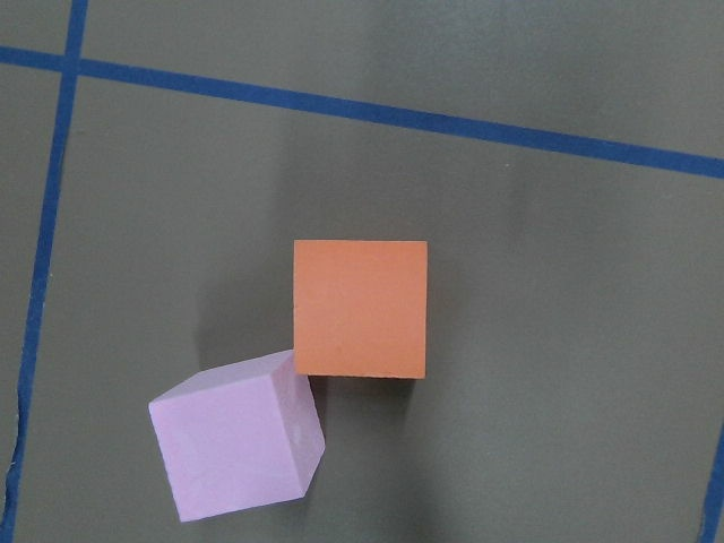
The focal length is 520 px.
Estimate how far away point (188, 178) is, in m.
0.302
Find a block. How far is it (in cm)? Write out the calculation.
Pixel: (238, 429)
Endpoints: (163, 456), (316, 418)
Apparent span = sqrt((316 - 163)^2 + (456 - 418)^2) = 158 px
True span ≈ 8.1 cm
Distance from the camera = focal length * true span / apparent span = 520 * 8.1 / 158 = 26.7 cm
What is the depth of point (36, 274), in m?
0.316
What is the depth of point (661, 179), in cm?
27.6
